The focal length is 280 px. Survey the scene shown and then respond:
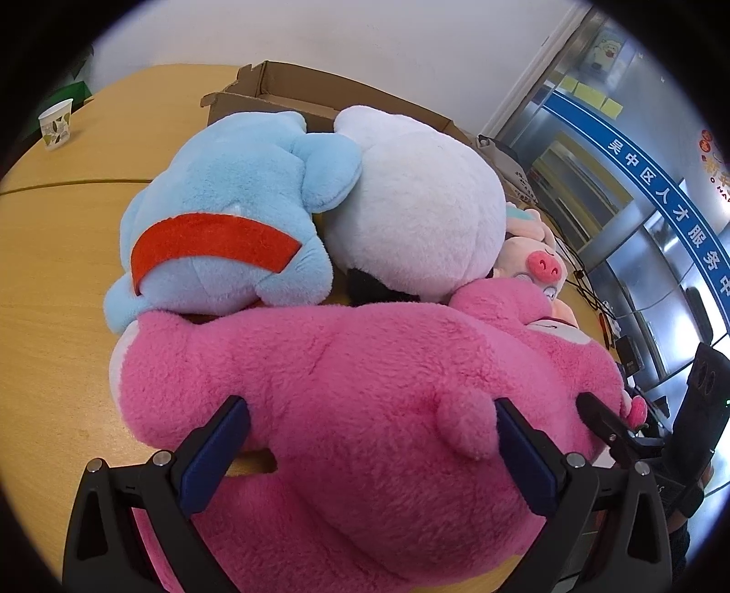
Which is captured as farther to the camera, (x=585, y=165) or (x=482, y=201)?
(x=585, y=165)

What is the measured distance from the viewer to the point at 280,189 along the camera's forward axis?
0.424 feet

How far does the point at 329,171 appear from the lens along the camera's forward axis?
0.14 metres

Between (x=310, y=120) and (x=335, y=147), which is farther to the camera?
(x=310, y=120)

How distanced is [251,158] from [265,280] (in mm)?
67

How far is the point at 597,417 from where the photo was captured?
0.401ft

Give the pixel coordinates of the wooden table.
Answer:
[59,256]

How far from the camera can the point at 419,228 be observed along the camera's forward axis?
168mm

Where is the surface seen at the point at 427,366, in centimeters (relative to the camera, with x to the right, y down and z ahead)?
(2.4, 2.0, 10.7)

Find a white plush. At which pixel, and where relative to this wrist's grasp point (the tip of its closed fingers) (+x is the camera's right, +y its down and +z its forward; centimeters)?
(420, 205), offset (3.4, -10.3, 3.3)

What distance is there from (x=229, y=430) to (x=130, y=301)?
87 mm

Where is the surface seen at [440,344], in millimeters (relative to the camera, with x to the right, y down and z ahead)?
(31, 12, 113)

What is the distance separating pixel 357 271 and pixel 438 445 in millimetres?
130

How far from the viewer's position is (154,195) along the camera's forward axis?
0.10 meters

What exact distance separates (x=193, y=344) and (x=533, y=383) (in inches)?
6.35

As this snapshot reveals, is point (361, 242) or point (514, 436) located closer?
point (514, 436)

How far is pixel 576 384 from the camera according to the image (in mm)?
145

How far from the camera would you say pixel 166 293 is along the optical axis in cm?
11.0

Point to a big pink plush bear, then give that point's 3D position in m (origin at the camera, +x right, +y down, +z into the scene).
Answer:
[347,365], at (-0.007, 0.020, 0.110)

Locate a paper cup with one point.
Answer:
(56, 123)

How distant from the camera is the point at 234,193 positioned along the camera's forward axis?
0.11m

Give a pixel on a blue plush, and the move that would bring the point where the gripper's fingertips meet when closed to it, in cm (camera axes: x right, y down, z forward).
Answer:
(219, 196), offset (-6.9, -9.1, -2.0)
